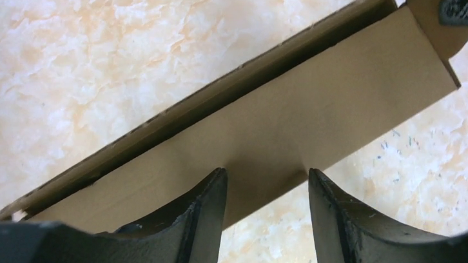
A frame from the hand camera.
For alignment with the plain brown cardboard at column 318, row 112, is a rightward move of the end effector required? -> yes
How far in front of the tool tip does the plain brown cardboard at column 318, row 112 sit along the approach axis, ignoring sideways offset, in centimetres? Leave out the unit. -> 3.3
